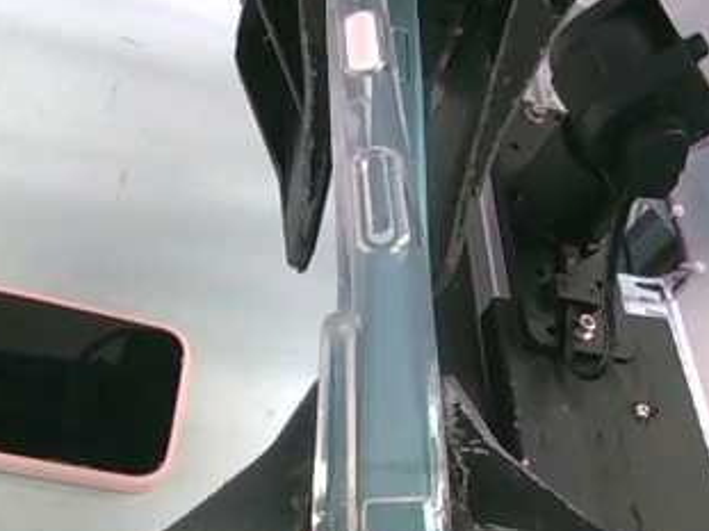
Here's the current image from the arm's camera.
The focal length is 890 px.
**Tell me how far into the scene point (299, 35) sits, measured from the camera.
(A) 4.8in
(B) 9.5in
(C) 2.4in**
B

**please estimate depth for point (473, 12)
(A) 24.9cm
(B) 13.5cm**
A

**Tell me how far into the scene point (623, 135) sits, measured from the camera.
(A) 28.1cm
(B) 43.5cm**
B

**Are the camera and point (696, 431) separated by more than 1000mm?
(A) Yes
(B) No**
B

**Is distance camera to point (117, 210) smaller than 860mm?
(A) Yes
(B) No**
A

